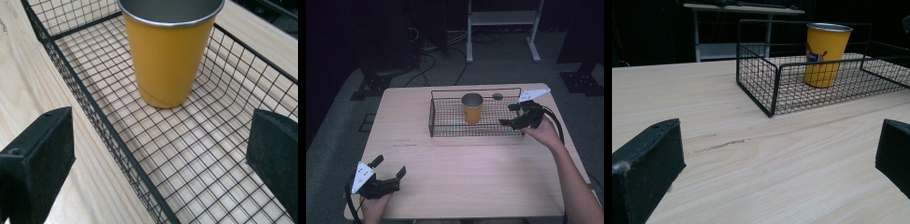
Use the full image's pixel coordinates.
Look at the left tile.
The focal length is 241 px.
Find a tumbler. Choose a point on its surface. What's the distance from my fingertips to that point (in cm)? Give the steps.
Where the fingertips would meet: pixel (155, 121), depth ≈ 11.2 cm
Tumbler: pixel (170, 37), depth ≈ 17.7 cm
Ahead = object depth − fingertip depth = 17.7 − 11.2 = 6.5 cm
Right of the fingertips ≈ 1.6 cm
Down from the fingertips ≈ -5.7 cm
Straight-line distance = √(ahead² + right² + down²) = √(6.5² + 1.6² + (-5.7)²) = 8.8 cm
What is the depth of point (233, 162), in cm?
22.6
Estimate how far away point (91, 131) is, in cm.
24.9
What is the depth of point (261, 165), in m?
0.090
